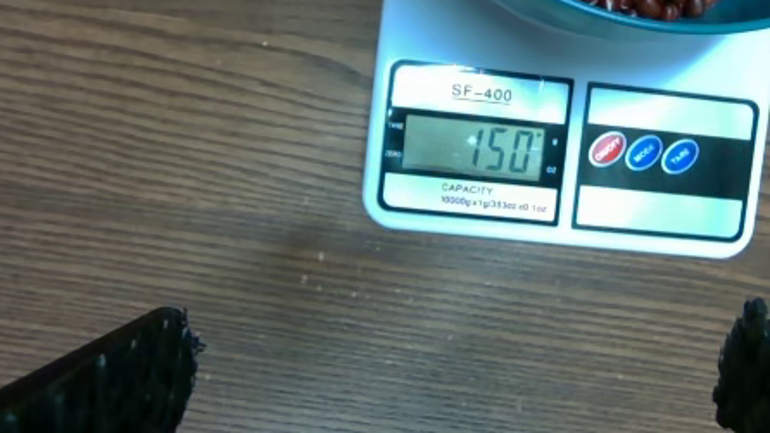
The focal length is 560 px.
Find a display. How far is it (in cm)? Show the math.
Pixel: (456, 145)
Edges: (405, 141), (541, 154)
Size in the image = √((541 − 405)² + (154 − 141)²) = 137 px
Actual size ≈ 5.1 cm
Distance = focal length × actual size ÷ size in the image = 560 × 5.1 ÷ 137 = 20.8 cm
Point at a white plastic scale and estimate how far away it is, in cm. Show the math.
Pixel: (563, 140)
Edges: (376, 57), (769, 104)
Size in the image = √((769 − 376)² + (104 − 57)²) = 396 px
Actual size ≈ 15.2 cm
Distance = focal length × actual size ÷ size in the image = 560 × 15.2 ÷ 396 = 21.5 cm
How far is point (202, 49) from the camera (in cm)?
22.2
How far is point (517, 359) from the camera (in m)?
0.223
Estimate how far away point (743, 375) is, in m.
0.096
